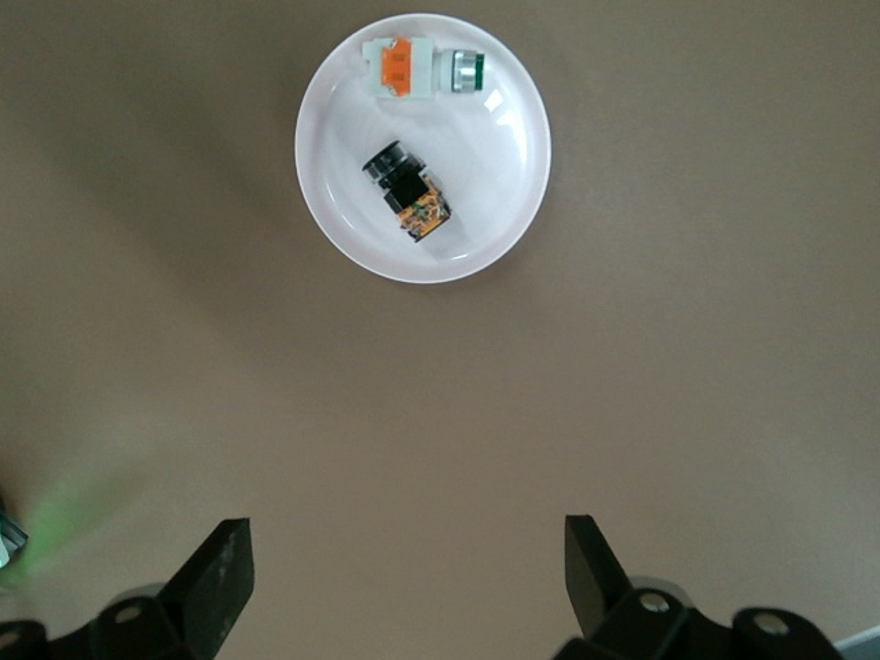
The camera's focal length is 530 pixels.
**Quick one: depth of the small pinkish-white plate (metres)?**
0.395 m

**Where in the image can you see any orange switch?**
x=407, y=191

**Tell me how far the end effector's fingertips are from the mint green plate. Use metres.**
This photo doesn't show any mint green plate.

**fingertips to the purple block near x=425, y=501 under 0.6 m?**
This photo doesn't show any purple block.

